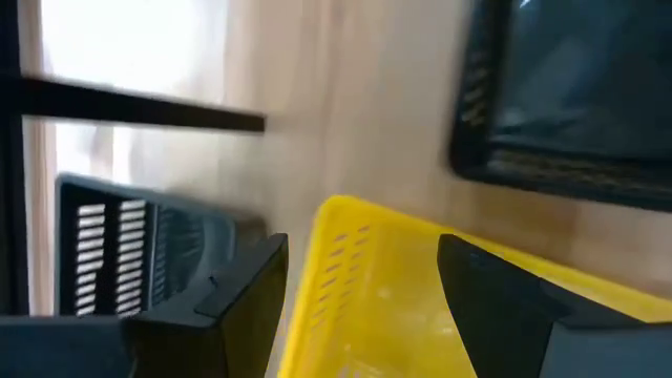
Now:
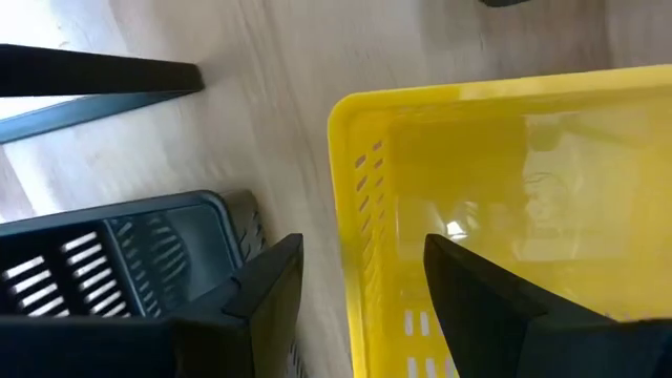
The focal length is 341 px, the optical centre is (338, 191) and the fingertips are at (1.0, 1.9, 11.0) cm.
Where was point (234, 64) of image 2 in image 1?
[290, 124]
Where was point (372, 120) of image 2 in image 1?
[359, 214]
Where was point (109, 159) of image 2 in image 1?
[178, 155]
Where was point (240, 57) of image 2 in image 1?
[296, 122]
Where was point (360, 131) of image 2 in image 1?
[344, 221]
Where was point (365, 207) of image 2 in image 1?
[334, 271]
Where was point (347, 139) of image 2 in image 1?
[330, 221]
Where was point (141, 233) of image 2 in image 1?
[175, 223]
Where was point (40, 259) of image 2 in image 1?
[102, 207]
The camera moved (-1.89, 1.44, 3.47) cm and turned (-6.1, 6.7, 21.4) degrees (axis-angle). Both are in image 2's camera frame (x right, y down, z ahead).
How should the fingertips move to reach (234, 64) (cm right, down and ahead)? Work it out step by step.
Same point in image 1: (290, 124)
Lens distortion: small
Without the rotation = (290, 124) rotated by (6.1, -6.7, -21.4) degrees = (218, 115)
Shift in y = 115 - 64 = 51 px
Pixels from centre = 115 - 191 = -76 px
Depth = (focal length × move down - pixels from centre × move ahead) / shift = (341 × 1.44 - (-76) × 3.47) / 51 = (491.04 - (-263.72)) / 51 = 754.76 / 51 = 14.8 cm
Right of the camera = (x - centre x) × depth / focal length = (234 - 338) × 14.8 / 341 = -4.5 cm
Down from the camera = (y - centre y) × depth / focal length = (64 - 191) × 14.8 / 341 = -5.5 cm
From the fingertips = (right, down, depth) - fingertips = (-4.5, -5.5, 14.8) - (1.0, 1.9, 11.0) = (-5.5, -7.4, 3.8) cm
Between the fingers? no
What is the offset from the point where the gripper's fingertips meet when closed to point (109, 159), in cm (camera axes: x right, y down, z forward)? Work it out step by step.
Same point in image 1: (178, 155)
Lens distortion: small
Without the rotation = (178, 155) rotated by (6.1, -6.7, -21.4) degrees = (116, 189)
Shift in y = 189 - 159 = 30 px
Pixels from centre = 189 - 191 = -2 px
Depth = (focal length × move down - pixels from centre × move ahead) / shift = (341 × 1.44 - (-2) × 3.47) / 30 = (491.04 - (-6.94)) / 30 = 497.98 / 30 = 16.6 cm
Right of the camera = (x - centre x) × depth / focal length = (109 - 338) × 16.6 / 341 = -11.1 cm
Down from the camera = (y - centre y) × depth / focal length = (159 - 191) × 16.6 / 341 = -1.6 cm
From the fingertips = (right, down, depth) - fingertips = (-11.1, -1.6, 16.6) - (1.0, 1.9, 11.0) = (-12.1, -3.5, 5.6) cm
Between the fingers? no
